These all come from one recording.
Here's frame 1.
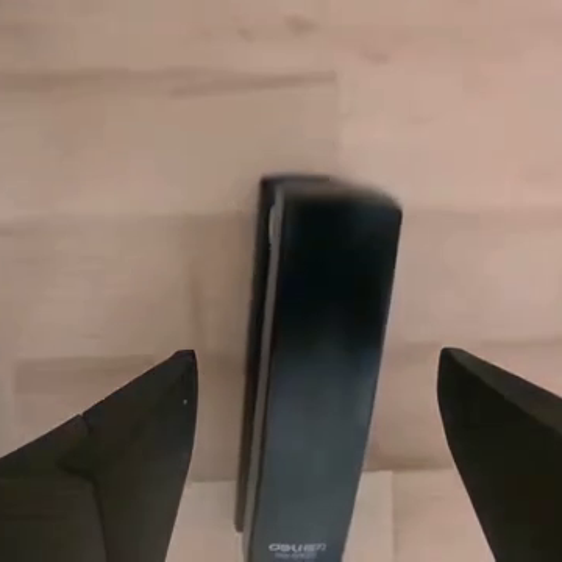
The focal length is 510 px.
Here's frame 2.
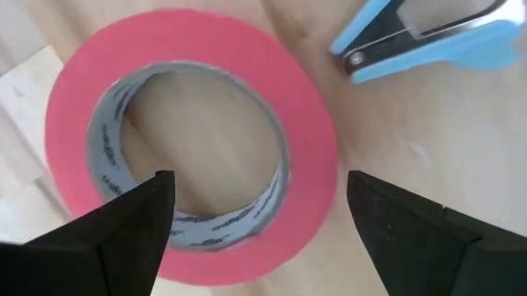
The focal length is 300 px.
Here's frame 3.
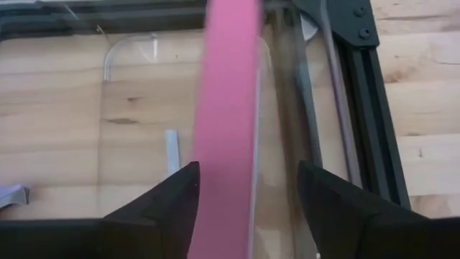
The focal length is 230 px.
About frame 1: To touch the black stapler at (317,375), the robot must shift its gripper 0.0 cm to the left, 0.8 cm down and 1.1 cm forward.
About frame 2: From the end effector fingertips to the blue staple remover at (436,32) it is 8.1 cm.
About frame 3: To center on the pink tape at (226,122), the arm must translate left.
